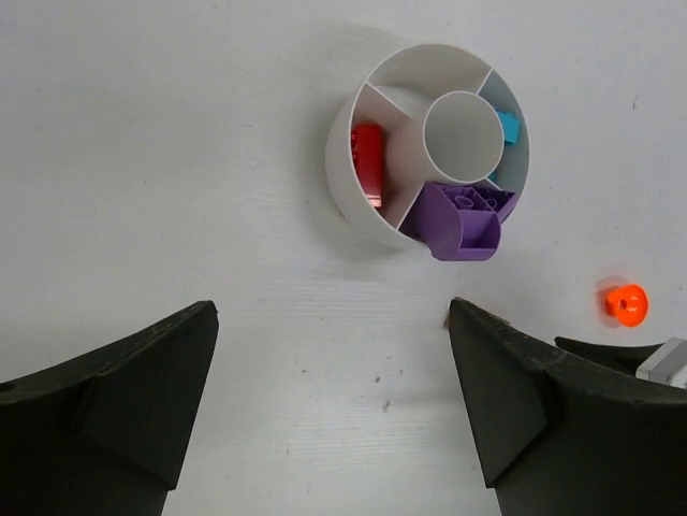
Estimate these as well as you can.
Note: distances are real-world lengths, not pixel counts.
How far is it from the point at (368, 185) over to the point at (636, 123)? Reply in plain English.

Somewhere around 0.371 metres.

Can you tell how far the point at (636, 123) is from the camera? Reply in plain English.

About 0.479 metres from the camera.

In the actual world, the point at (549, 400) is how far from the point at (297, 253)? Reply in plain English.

0.303 metres

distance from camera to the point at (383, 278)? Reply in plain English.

0.391 metres, roughly.

